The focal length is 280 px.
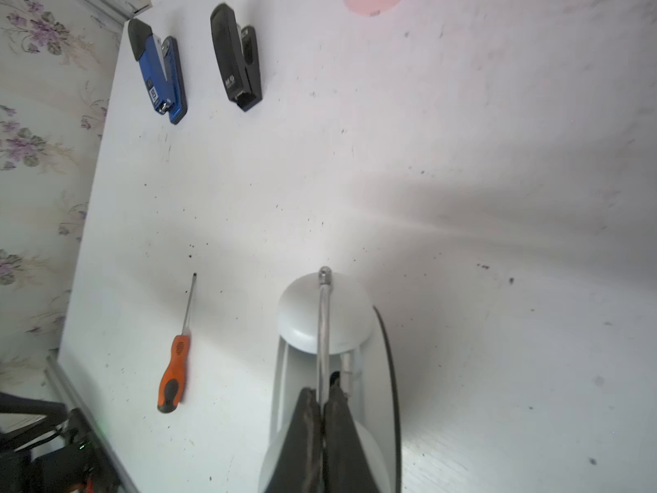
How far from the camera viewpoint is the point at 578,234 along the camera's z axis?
0.170m

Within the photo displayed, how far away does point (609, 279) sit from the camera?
162mm

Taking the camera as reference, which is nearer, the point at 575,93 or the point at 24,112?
the point at 575,93

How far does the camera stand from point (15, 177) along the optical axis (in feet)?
1.699

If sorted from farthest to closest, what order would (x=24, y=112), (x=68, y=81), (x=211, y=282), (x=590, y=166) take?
(x=68, y=81) → (x=24, y=112) → (x=211, y=282) → (x=590, y=166)

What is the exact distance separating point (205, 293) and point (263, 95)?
0.773 ft

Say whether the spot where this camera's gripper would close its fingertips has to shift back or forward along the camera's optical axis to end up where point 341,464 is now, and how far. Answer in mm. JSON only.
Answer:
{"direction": "back", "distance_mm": 33}

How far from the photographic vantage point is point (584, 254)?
6.60 inches

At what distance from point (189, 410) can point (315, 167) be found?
1.008 feet

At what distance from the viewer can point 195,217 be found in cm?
36.5

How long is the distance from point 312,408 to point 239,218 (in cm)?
26.8

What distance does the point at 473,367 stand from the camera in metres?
0.189

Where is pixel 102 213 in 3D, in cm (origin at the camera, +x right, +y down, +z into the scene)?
(-45.3, -6.1, 52.8)

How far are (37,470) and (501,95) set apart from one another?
2.286 ft

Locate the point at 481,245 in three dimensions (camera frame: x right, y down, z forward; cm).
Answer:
(10.4, -0.1, 19.4)

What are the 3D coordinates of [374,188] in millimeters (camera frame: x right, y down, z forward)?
(39, -46, 238)

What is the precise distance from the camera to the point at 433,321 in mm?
204

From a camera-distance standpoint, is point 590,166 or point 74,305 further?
point 74,305

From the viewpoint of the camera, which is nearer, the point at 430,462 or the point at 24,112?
the point at 430,462

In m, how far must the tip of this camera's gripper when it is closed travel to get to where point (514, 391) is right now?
0.148

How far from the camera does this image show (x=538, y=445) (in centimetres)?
16.9

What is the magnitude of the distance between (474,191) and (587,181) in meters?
0.058

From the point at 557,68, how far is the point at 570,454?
21.7 centimetres

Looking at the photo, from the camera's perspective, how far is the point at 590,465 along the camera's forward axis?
0.517ft

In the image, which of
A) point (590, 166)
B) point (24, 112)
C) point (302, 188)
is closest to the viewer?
point (590, 166)

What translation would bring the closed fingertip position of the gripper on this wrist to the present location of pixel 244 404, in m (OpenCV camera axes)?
(-0.084, 0.104, 0.190)

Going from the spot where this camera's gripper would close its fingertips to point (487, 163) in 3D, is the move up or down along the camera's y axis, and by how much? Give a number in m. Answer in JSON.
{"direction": "up", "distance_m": 0.104}
